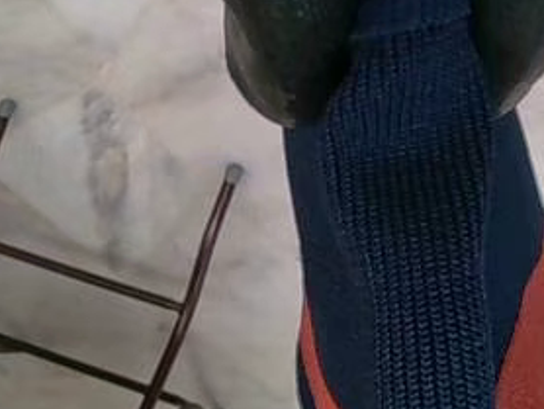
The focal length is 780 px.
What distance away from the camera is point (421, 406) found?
7.6 cm

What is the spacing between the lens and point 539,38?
74 millimetres

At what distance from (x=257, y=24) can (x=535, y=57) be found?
0.094 ft

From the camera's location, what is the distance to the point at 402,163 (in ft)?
0.230

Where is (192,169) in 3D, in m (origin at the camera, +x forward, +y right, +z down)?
(1.189, -0.119, -0.054)

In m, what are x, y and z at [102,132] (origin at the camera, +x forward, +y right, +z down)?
(1.198, -0.255, -0.110)

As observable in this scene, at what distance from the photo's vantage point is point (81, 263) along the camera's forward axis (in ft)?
4.553

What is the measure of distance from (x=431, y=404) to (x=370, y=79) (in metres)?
0.032

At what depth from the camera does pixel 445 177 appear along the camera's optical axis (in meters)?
0.070

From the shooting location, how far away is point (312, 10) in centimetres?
6.9

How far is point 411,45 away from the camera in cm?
6.9

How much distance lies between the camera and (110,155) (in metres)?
1.222

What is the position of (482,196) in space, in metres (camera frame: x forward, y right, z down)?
(0.071, 0.019, -0.001)

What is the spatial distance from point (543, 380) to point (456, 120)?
1.49 inches

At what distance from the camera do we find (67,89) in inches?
46.04
